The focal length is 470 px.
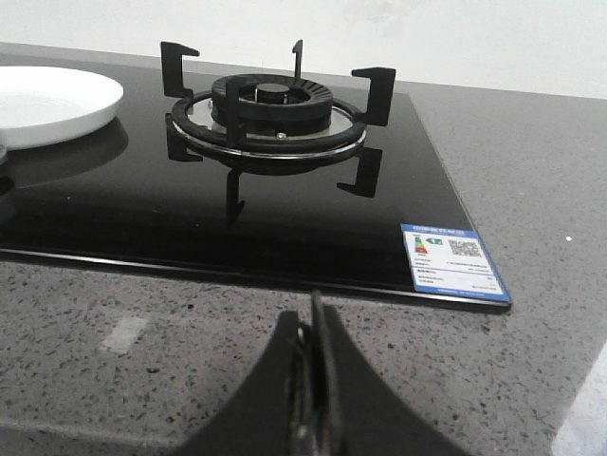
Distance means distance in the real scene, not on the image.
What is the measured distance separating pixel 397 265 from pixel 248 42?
52.1 centimetres

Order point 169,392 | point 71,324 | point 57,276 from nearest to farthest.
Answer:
point 169,392 < point 71,324 < point 57,276

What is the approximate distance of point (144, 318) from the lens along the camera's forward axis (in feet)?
0.68

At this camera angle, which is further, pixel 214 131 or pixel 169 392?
pixel 214 131

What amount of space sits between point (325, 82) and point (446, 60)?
0.585 feet

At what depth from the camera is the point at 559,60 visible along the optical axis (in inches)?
25.92

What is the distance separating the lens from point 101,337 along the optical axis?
0.20 m

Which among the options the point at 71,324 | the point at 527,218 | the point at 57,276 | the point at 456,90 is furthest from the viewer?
the point at 456,90

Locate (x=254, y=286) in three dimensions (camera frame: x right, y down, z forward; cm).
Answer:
(-2.3, 3.5, 23.5)

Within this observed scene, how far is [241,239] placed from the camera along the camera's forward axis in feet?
0.85

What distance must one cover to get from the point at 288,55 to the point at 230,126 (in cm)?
35.0

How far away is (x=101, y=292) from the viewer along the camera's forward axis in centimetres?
22.1

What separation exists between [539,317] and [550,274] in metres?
0.05

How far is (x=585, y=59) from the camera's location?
65.5 cm

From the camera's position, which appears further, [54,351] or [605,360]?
[605,360]

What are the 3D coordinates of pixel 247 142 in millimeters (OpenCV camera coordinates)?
(-42, -57, 363)

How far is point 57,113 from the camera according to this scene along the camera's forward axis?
0.41 m

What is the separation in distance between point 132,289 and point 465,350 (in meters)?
0.16

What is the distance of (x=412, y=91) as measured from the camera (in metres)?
0.63

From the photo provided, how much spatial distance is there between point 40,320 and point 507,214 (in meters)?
0.29

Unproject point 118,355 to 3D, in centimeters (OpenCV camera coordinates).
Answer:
(-7.3, 5.6, 18.9)

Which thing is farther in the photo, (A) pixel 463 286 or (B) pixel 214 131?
(B) pixel 214 131

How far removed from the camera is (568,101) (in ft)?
2.13
